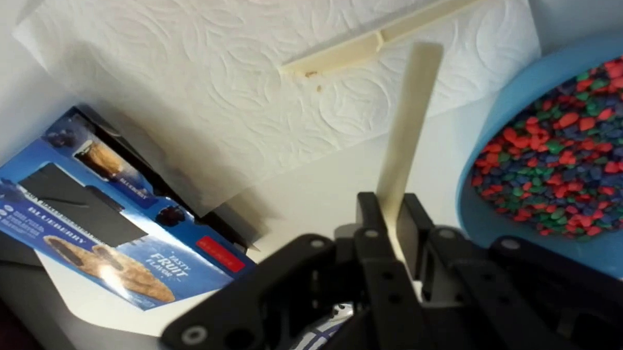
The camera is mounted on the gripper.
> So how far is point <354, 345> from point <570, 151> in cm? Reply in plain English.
20.4 cm or so.
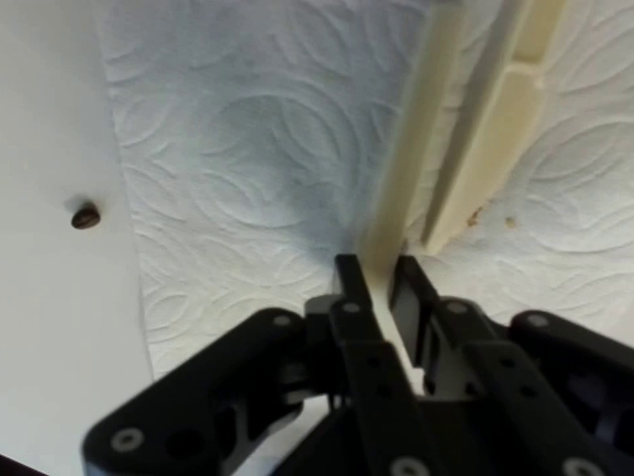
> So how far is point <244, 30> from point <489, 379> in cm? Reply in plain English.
10.3 cm or so.
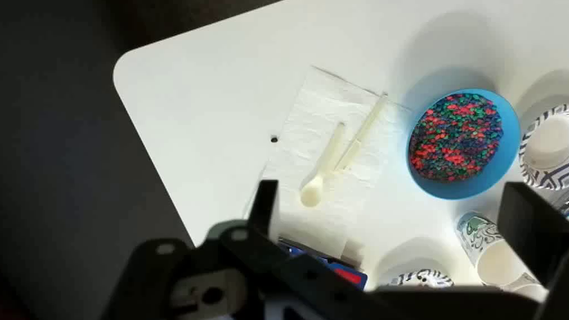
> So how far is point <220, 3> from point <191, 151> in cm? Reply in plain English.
73.2 cm or so.
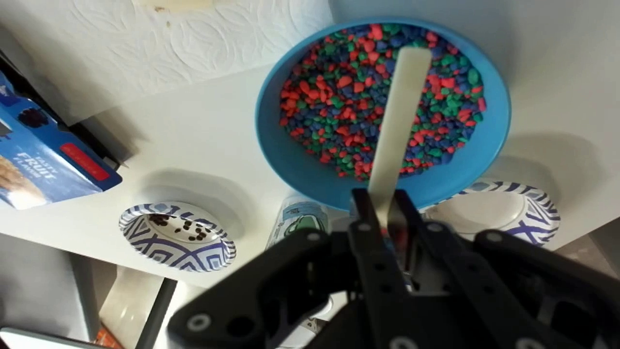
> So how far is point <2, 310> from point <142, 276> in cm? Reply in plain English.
94.3 cm or so.
